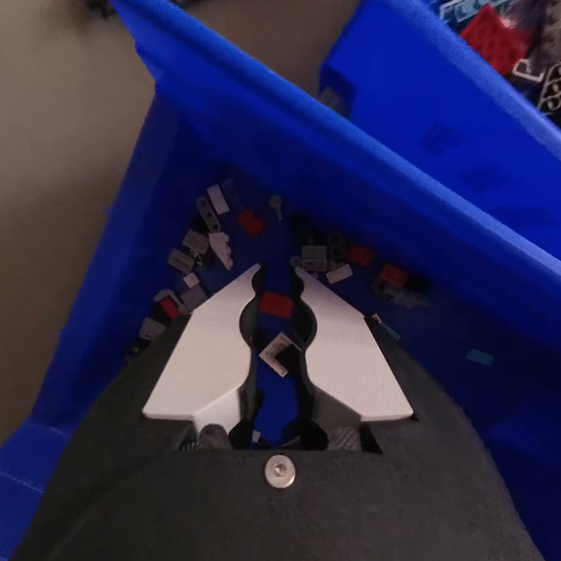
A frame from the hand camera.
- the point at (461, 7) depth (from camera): 138 mm
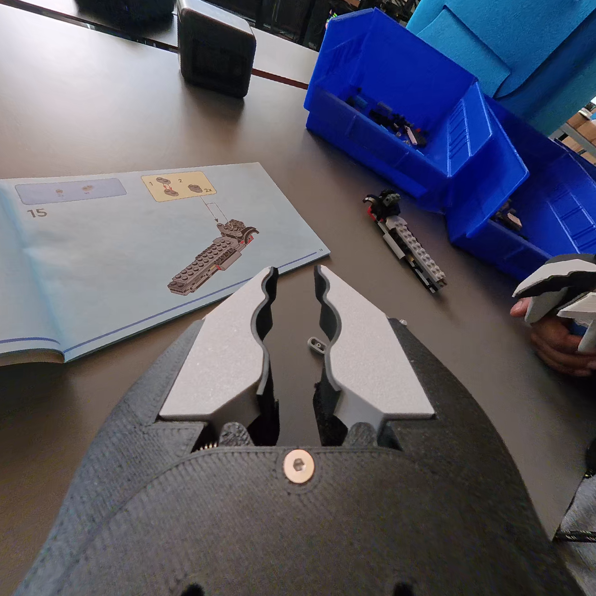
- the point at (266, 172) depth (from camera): 259 mm
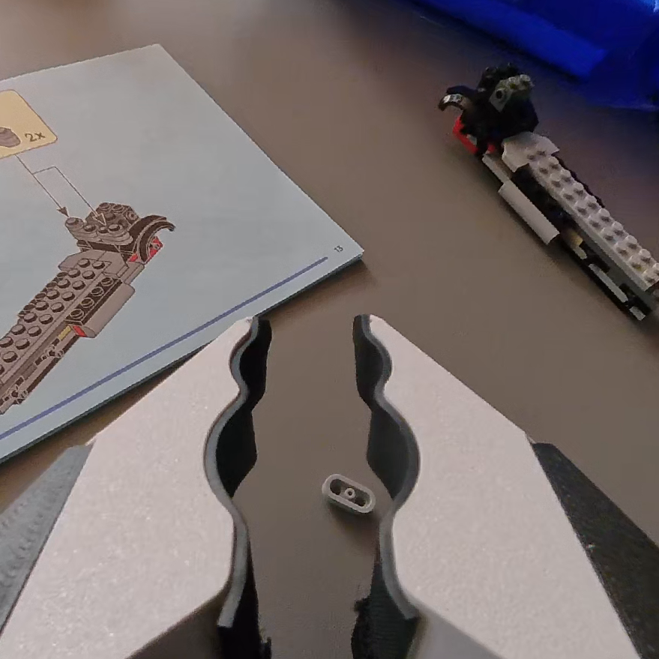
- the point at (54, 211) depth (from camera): 199 mm
